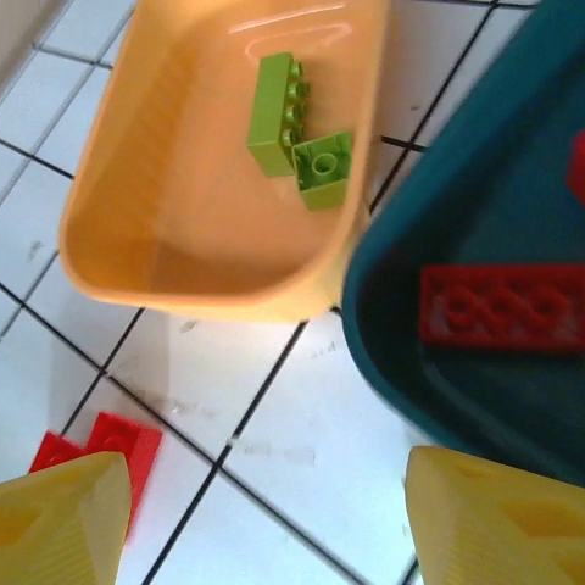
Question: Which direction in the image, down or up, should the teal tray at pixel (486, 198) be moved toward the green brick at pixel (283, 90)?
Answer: up

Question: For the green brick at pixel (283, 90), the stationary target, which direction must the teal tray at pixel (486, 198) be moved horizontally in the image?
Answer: left

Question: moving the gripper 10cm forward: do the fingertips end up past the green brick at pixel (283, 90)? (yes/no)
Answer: No.

